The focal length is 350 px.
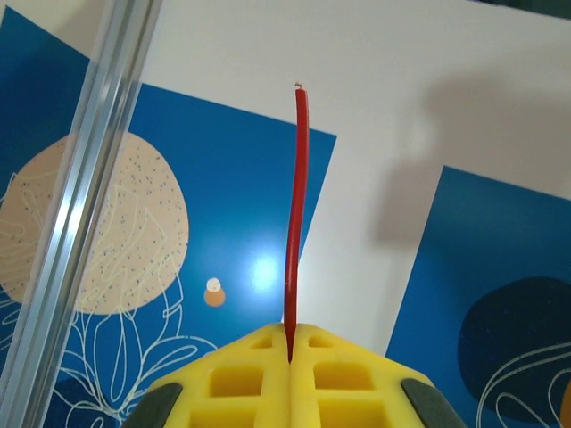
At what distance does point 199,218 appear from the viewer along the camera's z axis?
42.0 centimetres

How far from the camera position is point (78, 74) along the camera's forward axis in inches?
15.06

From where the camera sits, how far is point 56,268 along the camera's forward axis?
411mm

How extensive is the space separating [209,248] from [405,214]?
0.756 feet

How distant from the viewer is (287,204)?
0.409 metres

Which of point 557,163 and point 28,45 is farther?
point 557,163

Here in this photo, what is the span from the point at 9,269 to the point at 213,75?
1.022ft

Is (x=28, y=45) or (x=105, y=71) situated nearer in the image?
(x=28, y=45)

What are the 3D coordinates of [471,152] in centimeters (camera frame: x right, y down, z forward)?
(20.5, -6.8, 38.6)

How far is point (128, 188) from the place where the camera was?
1.413 feet

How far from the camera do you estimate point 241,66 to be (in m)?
0.417

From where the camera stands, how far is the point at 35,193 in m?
0.374

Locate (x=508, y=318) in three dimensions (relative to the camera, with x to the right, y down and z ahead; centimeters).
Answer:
(24.3, 11.5, 37.8)

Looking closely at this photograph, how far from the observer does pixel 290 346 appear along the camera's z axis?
0.260 feet

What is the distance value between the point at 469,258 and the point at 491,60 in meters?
0.221

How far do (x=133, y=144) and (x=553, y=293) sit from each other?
50.9 centimetres

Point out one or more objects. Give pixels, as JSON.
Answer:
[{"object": "red cable", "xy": [293, 224]}]

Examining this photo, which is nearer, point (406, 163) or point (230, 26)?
point (406, 163)
